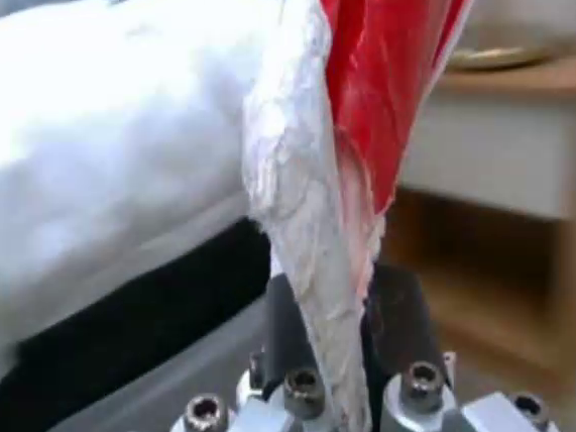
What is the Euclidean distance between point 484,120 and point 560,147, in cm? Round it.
Just about 12 cm.

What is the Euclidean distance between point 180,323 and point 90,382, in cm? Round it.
Just about 15 cm.

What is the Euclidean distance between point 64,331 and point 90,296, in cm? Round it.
Just about 5 cm.

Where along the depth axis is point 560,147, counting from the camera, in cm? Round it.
Estimated at 76 cm.

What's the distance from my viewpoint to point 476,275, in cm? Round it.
Its depth is about 111 cm.

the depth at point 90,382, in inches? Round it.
Maybe 28 in.

